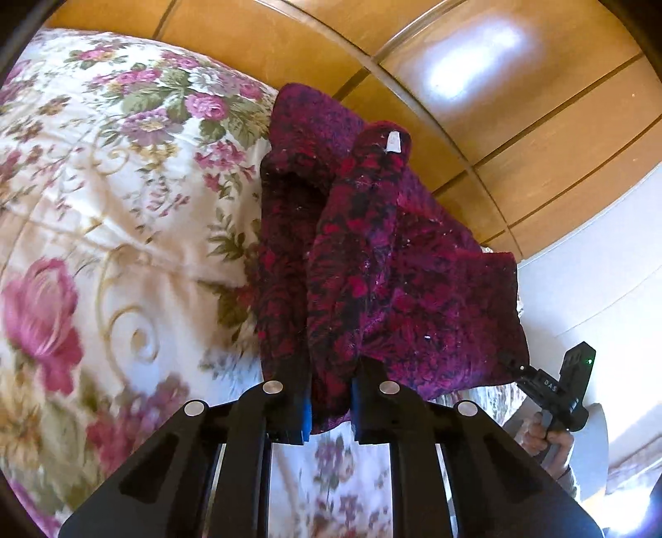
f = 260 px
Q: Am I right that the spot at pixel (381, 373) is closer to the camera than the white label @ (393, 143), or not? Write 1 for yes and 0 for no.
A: 1
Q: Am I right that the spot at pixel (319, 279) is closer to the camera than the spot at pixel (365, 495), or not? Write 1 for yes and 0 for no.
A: 1
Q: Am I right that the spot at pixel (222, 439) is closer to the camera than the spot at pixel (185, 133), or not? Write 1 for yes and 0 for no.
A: 1
